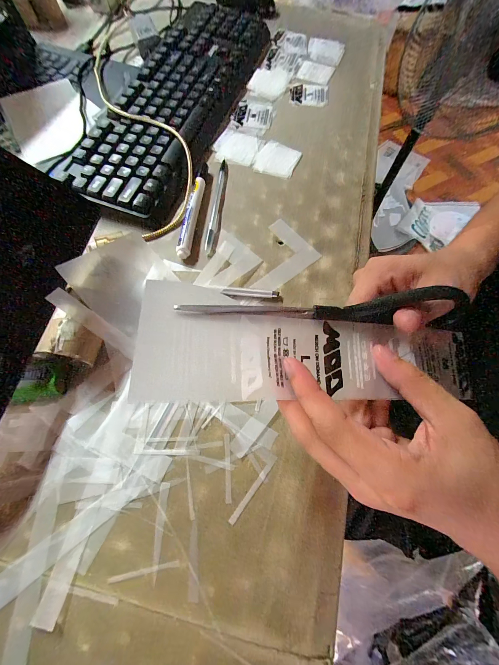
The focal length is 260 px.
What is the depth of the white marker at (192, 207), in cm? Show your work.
Edge pixels: (204, 164), (184, 262)
Actual size parallel to the image plane: about 11.9 cm
Size in pixels = sqrt((204 - 184)^2 + (262 - 164)^2) = 100 px
Depth = focal length * actual size / size in pixels = 260 * 11.9 / 100 = 30.9 cm
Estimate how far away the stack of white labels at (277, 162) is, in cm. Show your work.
Edge pixels: (257, 153), (295, 168)
Actual size parallel to the image plane: about 5.5 cm
Size in pixels = sqrt((295 - 257)^2 + (168 - 153)^2) = 41 px
Depth = focal length * actual size / size in pixels = 260 * 5.5 / 41 = 34.9 cm
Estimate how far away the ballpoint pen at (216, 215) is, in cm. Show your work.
Edge pixels: (226, 163), (207, 258)
Actual size parallel to the image plane: about 11.8 cm
Size in pixels = sqrt((226 - 207)^2 + (258 - 163)^2) = 97 px
Depth = focal length * actual size / size in pixels = 260 * 11.8 / 97 = 31.6 cm
